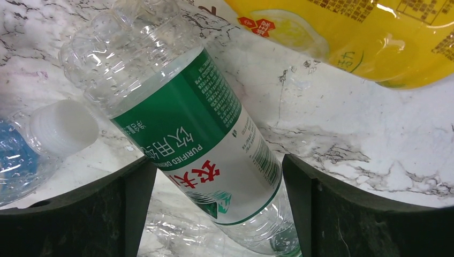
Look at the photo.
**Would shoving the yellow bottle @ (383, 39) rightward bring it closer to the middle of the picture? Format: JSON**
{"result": "no"}

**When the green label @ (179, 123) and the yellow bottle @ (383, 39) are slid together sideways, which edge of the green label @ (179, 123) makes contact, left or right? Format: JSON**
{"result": "right"}

